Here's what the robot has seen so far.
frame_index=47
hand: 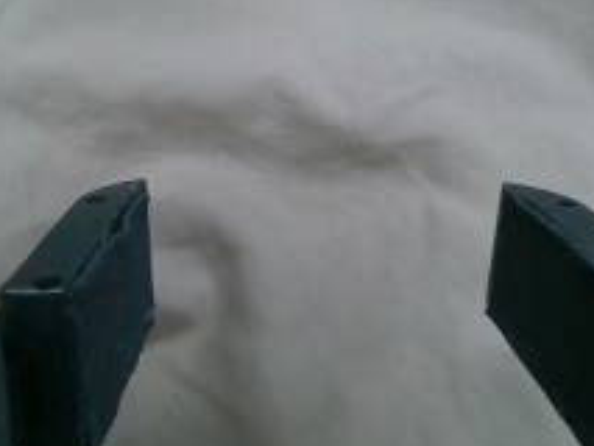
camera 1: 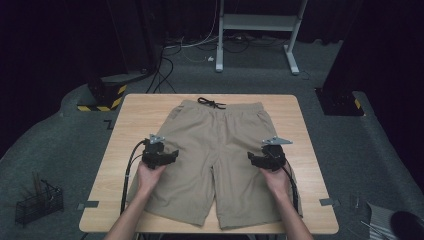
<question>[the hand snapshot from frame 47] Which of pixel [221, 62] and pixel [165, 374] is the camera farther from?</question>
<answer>pixel [221, 62]</answer>
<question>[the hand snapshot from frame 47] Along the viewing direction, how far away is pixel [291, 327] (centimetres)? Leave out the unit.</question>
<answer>13.1</answer>
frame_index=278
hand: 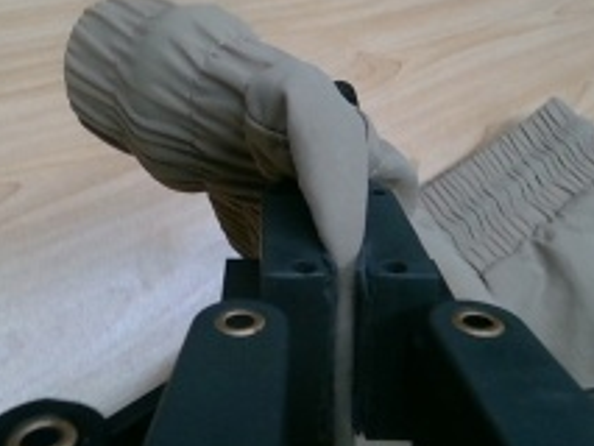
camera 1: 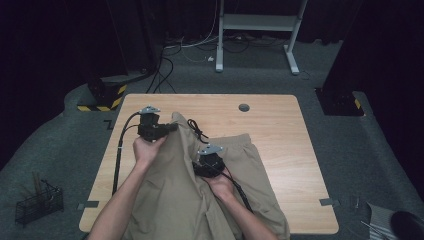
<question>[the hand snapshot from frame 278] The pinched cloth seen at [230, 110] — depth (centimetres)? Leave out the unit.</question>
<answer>10.7</answer>
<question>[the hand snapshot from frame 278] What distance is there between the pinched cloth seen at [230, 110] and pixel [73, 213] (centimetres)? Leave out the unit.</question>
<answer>15.9</answer>
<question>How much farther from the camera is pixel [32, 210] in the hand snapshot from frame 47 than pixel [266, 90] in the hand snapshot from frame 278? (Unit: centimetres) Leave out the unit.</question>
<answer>3.4</answer>
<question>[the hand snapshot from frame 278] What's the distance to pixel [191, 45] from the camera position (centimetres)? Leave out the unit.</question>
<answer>10.8</answer>
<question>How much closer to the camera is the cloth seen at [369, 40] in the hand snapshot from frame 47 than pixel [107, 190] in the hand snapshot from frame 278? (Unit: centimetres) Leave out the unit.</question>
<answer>8.1</answer>
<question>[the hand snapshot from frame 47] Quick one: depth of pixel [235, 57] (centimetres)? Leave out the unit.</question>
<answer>16.3</answer>
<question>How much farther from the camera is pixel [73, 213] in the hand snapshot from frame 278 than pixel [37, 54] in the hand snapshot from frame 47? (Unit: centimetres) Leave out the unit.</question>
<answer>9.0</answer>
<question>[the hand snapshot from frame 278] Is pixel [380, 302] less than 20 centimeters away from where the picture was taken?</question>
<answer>Yes.</answer>
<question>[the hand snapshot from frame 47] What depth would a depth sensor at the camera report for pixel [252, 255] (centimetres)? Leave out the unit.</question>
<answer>13.7</answer>
